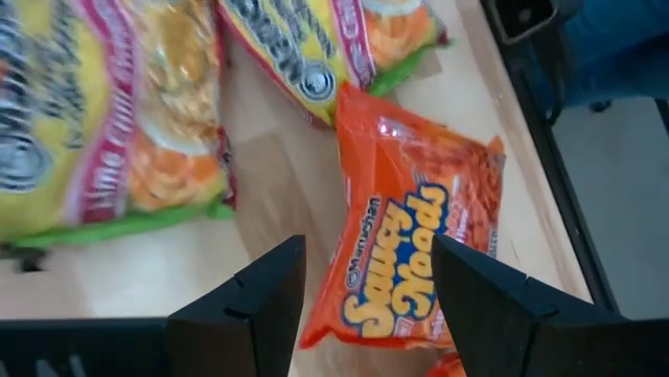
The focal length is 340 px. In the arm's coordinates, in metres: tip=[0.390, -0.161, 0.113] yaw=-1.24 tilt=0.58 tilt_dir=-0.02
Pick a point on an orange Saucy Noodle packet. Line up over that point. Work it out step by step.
Orange Saucy Noodle packet: pixel (408, 251)
Spot straight below the gripper: (328, 254)
Offset right in the picture ≈ 0.047 m
Offset up in the picture ≈ 0.001 m
Picture right, in the arm's axes = (cos(yaw), sin(yaw)) = (cos(-1.24), sin(-1.24)) = (0.325, -0.946)
Picture up, in the arm's axes = (-sin(yaw), cos(yaw)) = (0.946, 0.325)
Move = offset right × picture right + offset up × picture up = 0.047 × (0.325, -0.946) + 0.001 × (0.946, 0.325) = (0.016, -0.044) m
Target = tip + move = (0.390, -0.161) + (0.016, -0.044) = (0.406, -0.205) m
Distance to move = √(0.016² + (-0.044)²) = 0.047 m
Lined up before moving (within 0.02 m)? 0.047 ≥ 0.02, so no
